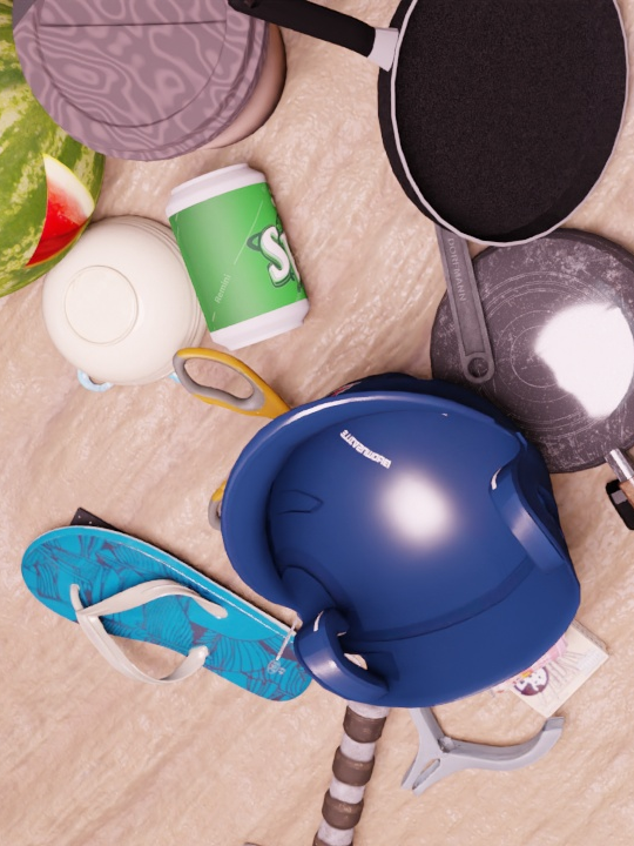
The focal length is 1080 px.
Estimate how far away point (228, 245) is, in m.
0.857
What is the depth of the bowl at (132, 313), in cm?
92.5
